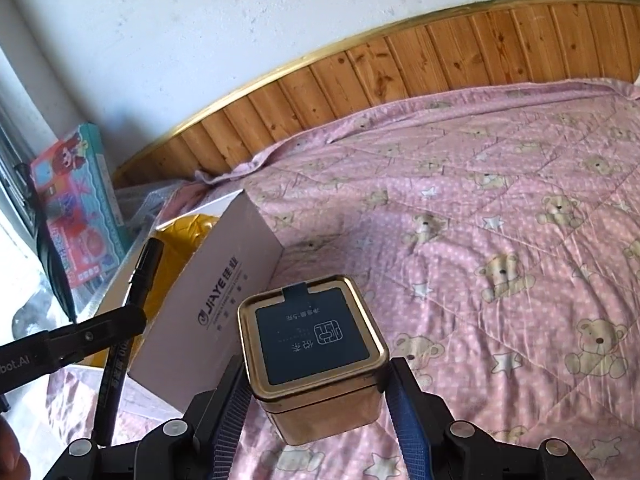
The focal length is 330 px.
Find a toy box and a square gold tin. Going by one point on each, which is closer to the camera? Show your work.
Toy box: at (71, 176), depth ~ 81.5 cm
Square gold tin: at (318, 391), depth ~ 10.2 cm
Compare the depths: 10.2 < 81.5
Answer: square gold tin
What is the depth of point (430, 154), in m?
0.535
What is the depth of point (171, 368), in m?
0.295
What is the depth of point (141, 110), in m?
0.840
